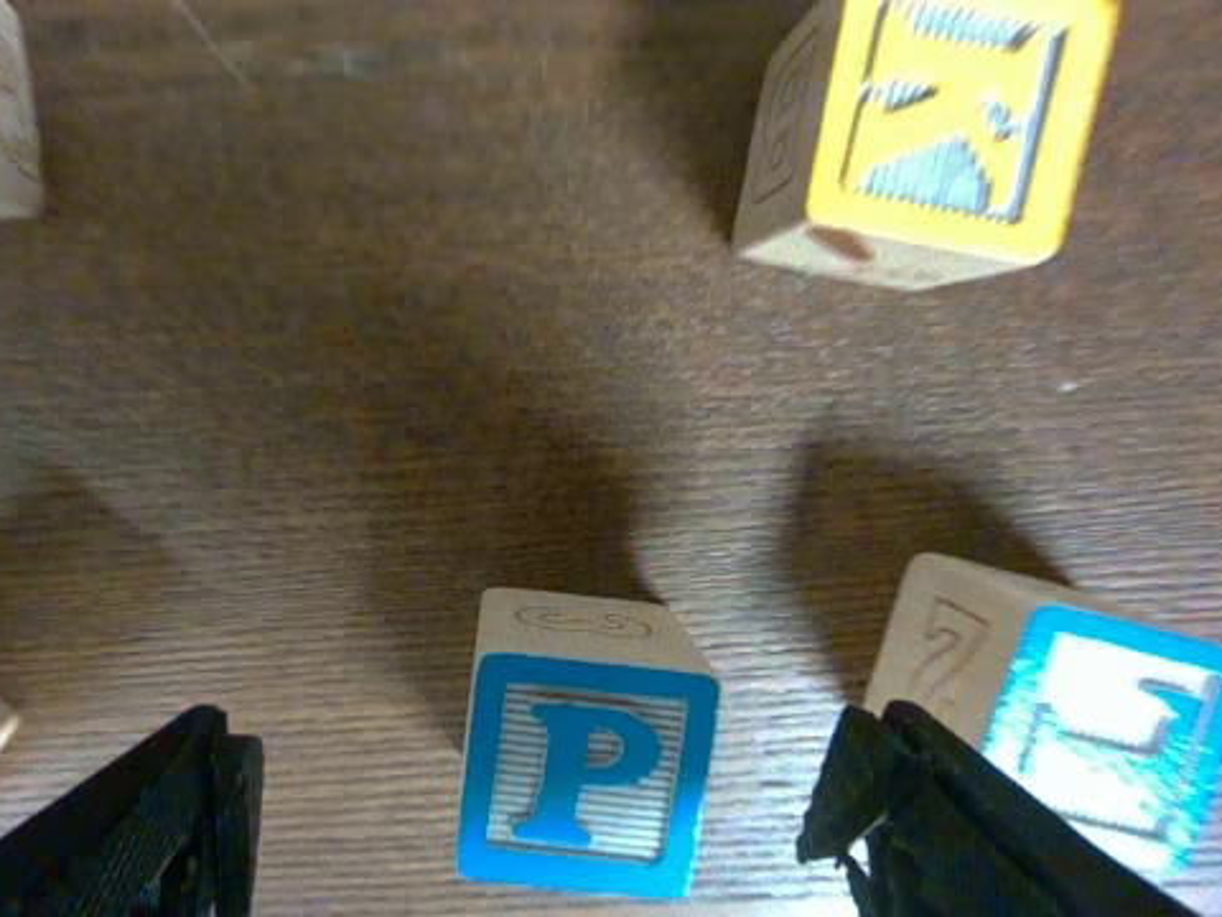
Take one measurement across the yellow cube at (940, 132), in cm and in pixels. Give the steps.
True span ≈ 4.2 cm
Edge pixels: (763, 98), (1080, 159)
Span in pixels = √((1080 - 763)² + (159 - 98)²) = 323 px
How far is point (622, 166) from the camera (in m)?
0.130
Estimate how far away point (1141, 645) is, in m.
0.104
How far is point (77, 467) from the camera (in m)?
0.133
